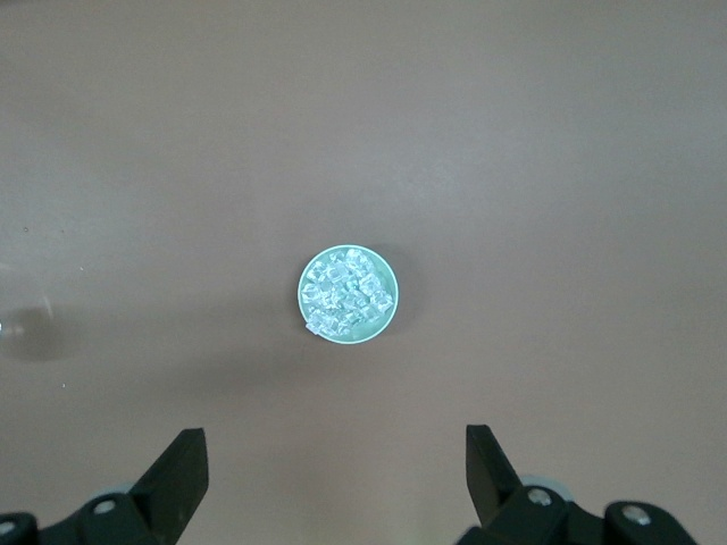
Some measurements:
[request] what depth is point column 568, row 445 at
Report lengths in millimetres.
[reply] 668
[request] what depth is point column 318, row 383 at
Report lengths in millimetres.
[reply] 653
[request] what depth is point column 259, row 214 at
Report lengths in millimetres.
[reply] 626
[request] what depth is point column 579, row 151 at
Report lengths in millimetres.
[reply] 621
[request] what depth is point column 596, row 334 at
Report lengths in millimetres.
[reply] 650
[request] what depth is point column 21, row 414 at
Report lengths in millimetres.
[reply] 653
